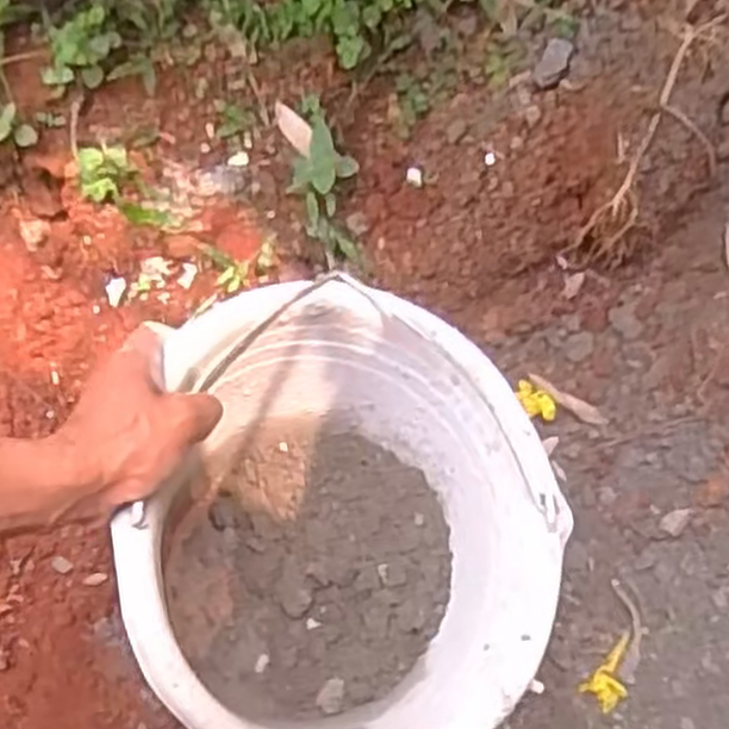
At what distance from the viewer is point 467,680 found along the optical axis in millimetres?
554

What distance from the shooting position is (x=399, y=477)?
0.688 metres

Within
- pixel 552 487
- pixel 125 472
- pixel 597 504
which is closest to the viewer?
pixel 125 472

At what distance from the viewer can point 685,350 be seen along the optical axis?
761mm

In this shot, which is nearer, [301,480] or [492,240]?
[301,480]

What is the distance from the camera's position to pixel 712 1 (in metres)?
0.817

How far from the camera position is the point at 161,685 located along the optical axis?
47.3cm

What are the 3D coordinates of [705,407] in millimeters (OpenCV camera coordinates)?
(261, 36, 744)

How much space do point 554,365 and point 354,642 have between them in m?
0.289

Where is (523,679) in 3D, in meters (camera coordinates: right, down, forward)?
(0.092, 0.181, 0.528)

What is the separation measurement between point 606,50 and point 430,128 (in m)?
0.150

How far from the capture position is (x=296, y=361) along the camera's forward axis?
64.7cm

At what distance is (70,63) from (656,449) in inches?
21.26

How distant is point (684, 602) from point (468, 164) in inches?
14.84

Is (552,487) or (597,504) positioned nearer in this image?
(552,487)

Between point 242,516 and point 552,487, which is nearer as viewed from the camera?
point 552,487

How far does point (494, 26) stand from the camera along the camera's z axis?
2.757 feet

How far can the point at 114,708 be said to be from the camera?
660 mm

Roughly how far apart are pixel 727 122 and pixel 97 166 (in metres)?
0.485

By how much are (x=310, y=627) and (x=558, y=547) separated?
0.706 ft

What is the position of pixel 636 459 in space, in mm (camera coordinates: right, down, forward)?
(213, 76, 752)

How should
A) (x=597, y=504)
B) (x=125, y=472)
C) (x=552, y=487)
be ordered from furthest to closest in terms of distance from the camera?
(x=597, y=504), (x=552, y=487), (x=125, y=472)

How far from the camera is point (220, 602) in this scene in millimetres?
679
